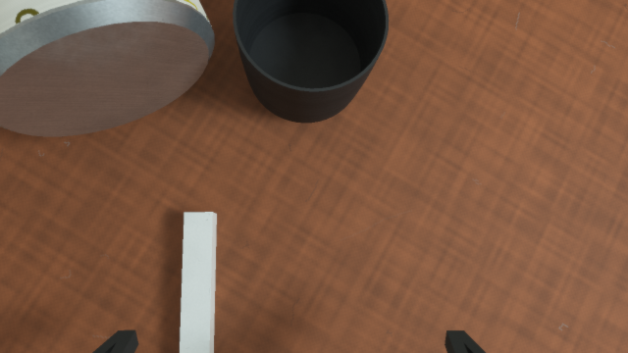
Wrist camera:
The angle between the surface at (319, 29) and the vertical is 90 degrees.
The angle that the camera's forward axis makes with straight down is 10 degrees.
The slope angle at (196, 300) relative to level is 0 degrees.
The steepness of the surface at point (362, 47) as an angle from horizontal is 86 degrees.
